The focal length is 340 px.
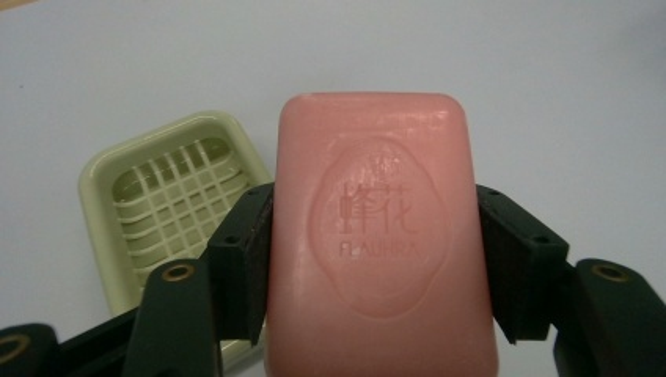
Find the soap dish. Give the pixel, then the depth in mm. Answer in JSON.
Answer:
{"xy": [168, 204], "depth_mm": 178}

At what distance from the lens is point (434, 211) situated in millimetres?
70

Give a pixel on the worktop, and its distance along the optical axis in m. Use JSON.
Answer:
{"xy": [550, 95], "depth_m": 0.241}

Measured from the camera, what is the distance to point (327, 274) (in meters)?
0.07

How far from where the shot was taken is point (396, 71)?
247 millimetres

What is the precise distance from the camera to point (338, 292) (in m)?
0.07

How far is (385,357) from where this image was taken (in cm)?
6.3

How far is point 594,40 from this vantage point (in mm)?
270

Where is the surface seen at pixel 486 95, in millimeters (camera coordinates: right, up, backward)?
(109, 66, -239)

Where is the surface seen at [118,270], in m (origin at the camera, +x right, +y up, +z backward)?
(-0.093, -0.036, -0.148)

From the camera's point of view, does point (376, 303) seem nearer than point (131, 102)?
Yes

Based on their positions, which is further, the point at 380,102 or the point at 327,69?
the point at 327,69

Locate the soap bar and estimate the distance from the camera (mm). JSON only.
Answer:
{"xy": [380, 236], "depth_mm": 68}

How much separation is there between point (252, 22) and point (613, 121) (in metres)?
0.27

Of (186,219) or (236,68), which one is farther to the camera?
(236,68)

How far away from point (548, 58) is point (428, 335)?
0.902 ft

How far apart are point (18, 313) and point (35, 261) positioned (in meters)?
0.03

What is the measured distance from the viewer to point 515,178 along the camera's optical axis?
209 mm

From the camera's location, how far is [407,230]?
0.07 m

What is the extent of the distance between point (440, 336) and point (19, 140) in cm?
26.7
